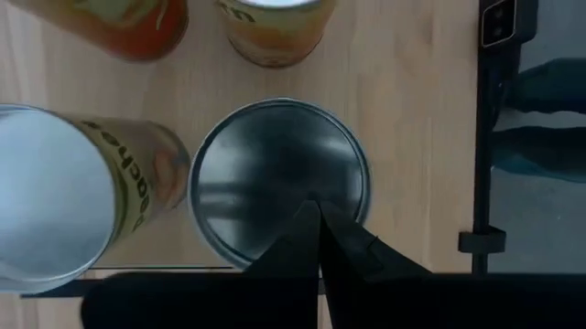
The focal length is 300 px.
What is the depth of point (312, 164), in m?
0.13
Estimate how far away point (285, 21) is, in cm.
11.9
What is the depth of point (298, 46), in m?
0.16
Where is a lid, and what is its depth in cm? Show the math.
Location: (58, 201)
Endpoints: (57, 117), (57, 277)
Apparent size = 277 - 117 = 160 px
True size: about 6.3 cm
Distance = focal length * true size / apparent size = 300 * 6.3 / 160 = 11.8 cm
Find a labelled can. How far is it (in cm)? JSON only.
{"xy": [276, 27], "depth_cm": 12.3}
